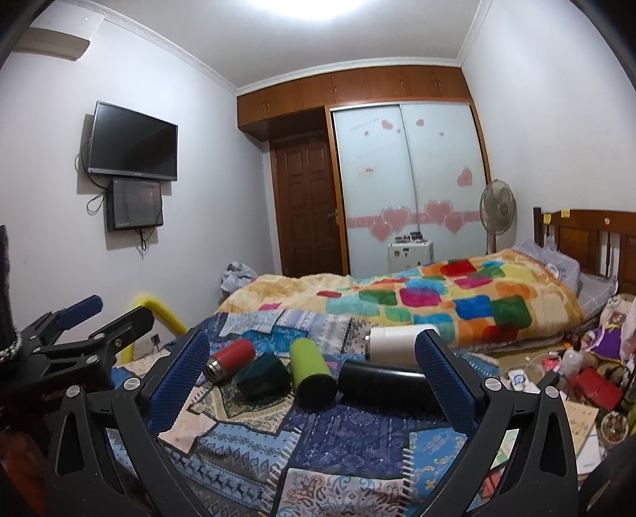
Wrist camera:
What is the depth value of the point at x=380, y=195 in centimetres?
Approx. 217.4cm
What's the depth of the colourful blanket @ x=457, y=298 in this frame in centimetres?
Approx. 80.6cm
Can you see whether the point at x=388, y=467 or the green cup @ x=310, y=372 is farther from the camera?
The green cup @ x=310, y=372
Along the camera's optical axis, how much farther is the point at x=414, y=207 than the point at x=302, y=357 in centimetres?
Approx. 168.3cm
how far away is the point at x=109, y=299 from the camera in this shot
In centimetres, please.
Approx. 99.0cm
